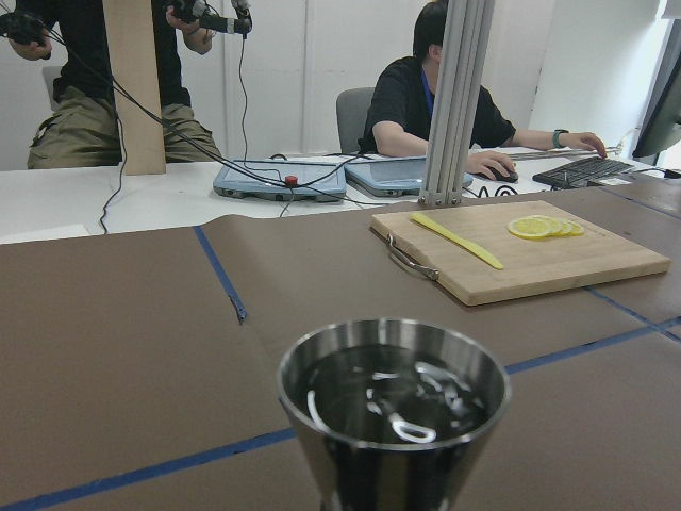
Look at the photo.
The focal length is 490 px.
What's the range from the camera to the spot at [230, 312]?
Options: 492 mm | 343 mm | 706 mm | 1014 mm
492 mm
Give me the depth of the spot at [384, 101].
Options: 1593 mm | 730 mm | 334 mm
1593 mm
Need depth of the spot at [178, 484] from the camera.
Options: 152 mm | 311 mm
311 mm
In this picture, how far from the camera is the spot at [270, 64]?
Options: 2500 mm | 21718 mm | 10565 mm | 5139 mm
2500 mm
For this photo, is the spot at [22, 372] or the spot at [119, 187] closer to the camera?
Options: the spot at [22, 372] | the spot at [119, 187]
the spot at [22, 372]
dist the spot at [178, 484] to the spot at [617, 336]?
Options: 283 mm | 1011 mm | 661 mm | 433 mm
433 mm
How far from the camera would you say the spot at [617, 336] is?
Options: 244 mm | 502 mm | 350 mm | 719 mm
502 mm
